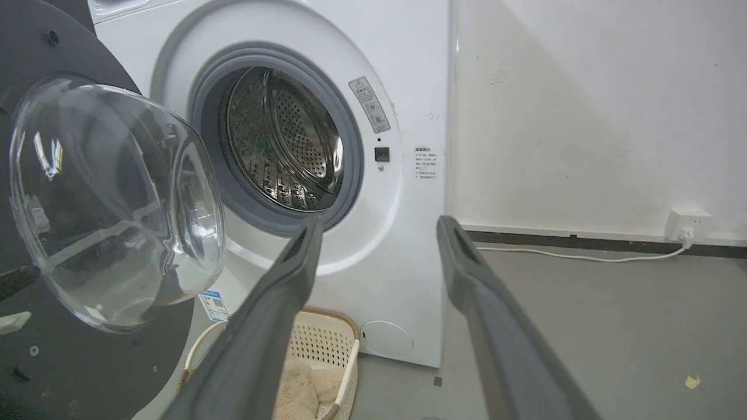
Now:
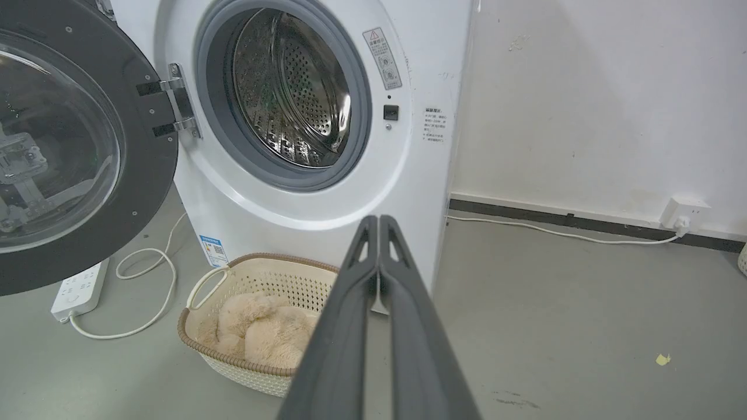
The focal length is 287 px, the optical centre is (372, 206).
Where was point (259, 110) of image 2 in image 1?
[255, 158]
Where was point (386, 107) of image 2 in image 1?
[377, 149]
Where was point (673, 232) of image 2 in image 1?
[679, 244]
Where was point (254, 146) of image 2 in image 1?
[250, 194]
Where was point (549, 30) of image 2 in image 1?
[527, 62]
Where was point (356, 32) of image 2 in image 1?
[342, 82]
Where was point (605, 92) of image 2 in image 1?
[589, 114]
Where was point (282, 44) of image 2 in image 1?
[274, 95]
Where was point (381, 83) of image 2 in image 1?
[370, 127]
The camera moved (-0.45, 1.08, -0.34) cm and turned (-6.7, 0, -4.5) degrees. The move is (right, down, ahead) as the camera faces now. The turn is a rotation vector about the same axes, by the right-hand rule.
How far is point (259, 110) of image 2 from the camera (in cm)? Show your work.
In image 1: (255, 158)
Lens distortion: small
With the camera's turn undone = (255, 158) rotated by (6.7, 0, 4.5) degrees = (257, 113)
Parallax in y = 113 − 110 = 3 px, too small to triangulate
Depth by eye ≈ 65.6 cm
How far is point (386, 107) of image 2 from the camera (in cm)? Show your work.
In image 1: (377, 149)
Lens distortion: small
With the camera's turn undone = (377, 149) rotated by (6.7, 0, 4.5) degrees = (383, 114)
Parallax in y = 114 − 107 = 7 px, too small to triangulate
Depth by eye ≈ 42.4 cm
